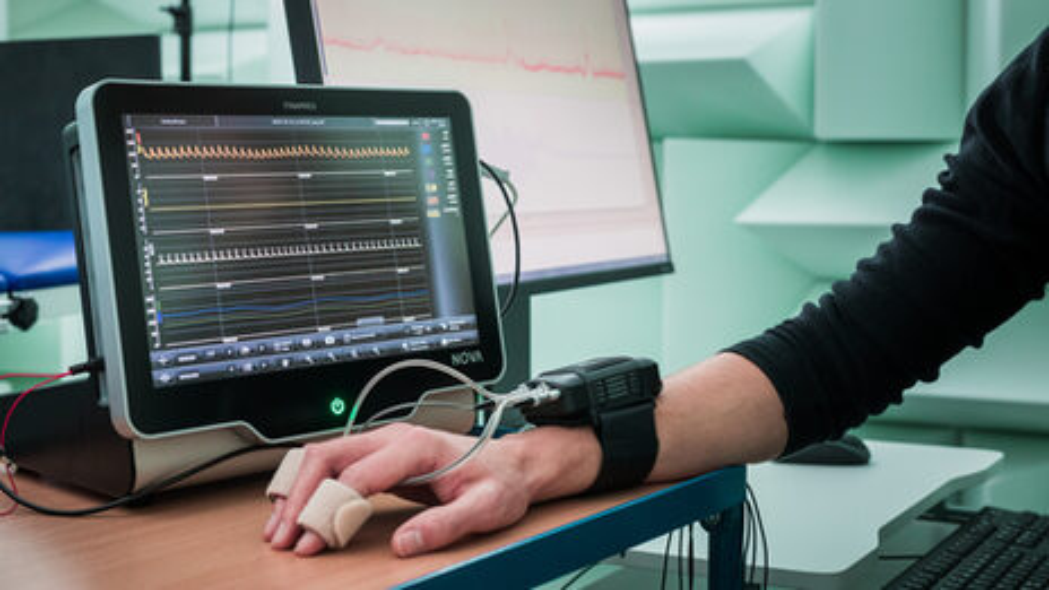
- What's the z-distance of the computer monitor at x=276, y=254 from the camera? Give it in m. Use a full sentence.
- As far as I can tell, the computer monitor at x=276, y=254 is 1.29 m from the camera.
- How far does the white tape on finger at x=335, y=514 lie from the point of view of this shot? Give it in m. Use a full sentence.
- The distance from the camera to the white tape on finger at x=335, y=514 is 1.14 m.
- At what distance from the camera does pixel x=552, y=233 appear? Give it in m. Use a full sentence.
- Pixel x=552, y=233 is at a depth of 1.71 m.
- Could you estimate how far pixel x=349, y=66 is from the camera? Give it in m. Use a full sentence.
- The camera's distance to pixel x=349, y=66 comes out to 1.52 m.
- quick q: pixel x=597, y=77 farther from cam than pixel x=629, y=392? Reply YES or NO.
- YES.
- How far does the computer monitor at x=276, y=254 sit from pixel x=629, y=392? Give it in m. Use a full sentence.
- The actual distance between pixel x=629, y=392 and the computer monitor at x=276, y=254 is close to 0.27 m.
